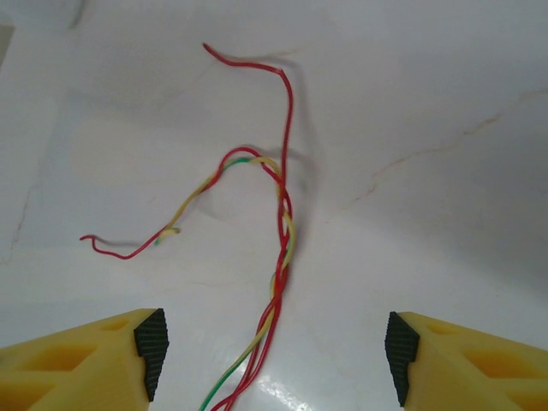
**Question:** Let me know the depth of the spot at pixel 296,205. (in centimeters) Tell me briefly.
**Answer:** The spot at pixel 296,205 appears at a camera distance of 20.4 cm.

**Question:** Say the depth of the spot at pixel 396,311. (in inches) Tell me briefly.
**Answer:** Measured from the camera, the spot at pixel 396,311 is 6.6 in away.

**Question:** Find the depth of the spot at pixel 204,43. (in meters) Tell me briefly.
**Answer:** Relative to the camera, the spot at pixel 204,43 sits at a depth of 0.269 m.

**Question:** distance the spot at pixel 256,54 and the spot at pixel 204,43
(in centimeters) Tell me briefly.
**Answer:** distance from the spot at pixel 256,54 to the spot at pixel 204,43 is roughly 5.6 cm

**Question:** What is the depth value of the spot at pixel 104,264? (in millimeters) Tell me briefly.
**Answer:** The distance from the camera to the spot at pixel 104,264 is 285 mm.

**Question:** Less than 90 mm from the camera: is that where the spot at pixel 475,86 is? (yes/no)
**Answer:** no

